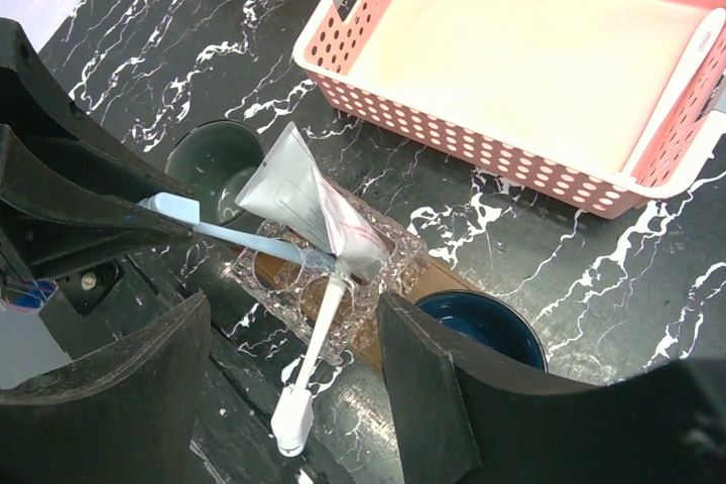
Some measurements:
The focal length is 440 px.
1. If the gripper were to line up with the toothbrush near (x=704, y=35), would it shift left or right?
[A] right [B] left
A
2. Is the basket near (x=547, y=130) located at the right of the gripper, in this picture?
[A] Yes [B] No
A
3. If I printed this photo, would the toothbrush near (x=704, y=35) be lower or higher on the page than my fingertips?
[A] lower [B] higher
B
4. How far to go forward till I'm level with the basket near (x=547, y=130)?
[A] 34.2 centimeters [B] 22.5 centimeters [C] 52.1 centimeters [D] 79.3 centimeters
B
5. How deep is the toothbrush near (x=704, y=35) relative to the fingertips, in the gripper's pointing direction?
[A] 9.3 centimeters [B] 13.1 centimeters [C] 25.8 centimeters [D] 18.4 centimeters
C
